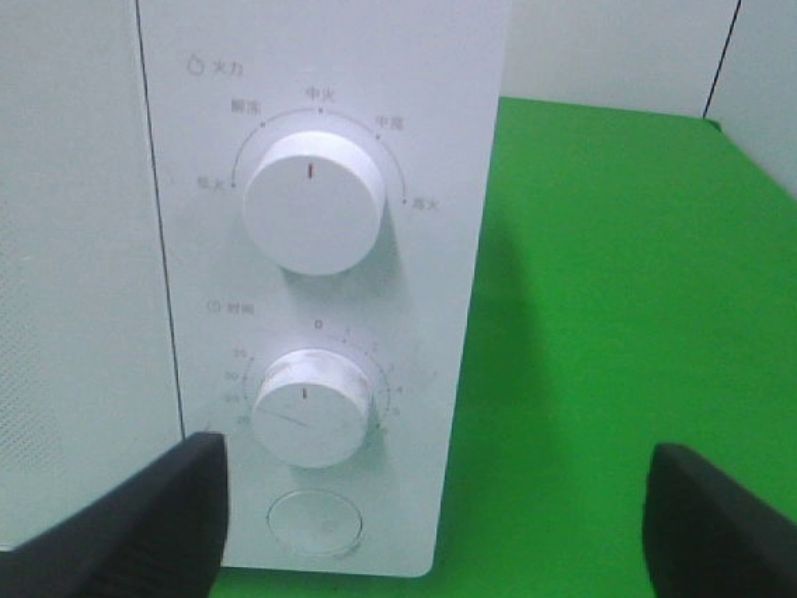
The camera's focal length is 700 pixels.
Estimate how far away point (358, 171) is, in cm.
18.4
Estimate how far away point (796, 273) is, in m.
0.597
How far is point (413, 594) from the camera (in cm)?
29.7
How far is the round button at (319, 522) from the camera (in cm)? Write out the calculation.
Real size ≈ 3.6 cm
Edge pixels: (267, 522), (361, 522)
Apparent size = 361 - 267 = 94 px
Distance from the camera = focal length · real size / apparent size = 700 · 3.6 / 94 = 26.8 cm
